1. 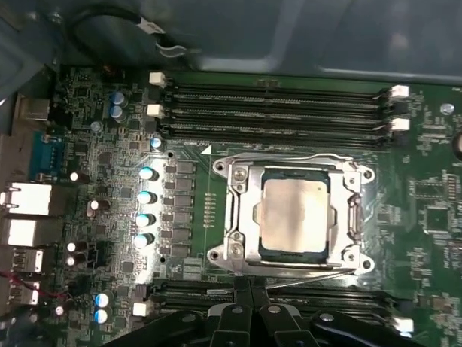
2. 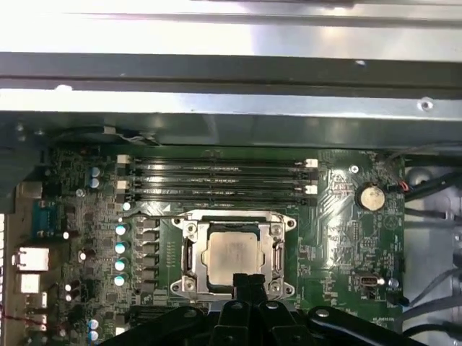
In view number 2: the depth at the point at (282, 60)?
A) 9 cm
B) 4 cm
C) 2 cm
A) 9 cm
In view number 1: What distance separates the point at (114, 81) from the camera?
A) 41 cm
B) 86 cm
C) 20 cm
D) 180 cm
C) 20 cm
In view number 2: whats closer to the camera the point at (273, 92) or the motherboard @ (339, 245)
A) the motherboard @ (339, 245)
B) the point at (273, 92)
B) the point at (273, 92)
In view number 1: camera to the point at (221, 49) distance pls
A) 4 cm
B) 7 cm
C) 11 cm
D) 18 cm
D) 18 cm
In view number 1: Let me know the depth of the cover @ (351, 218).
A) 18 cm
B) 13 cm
A) 18 cm
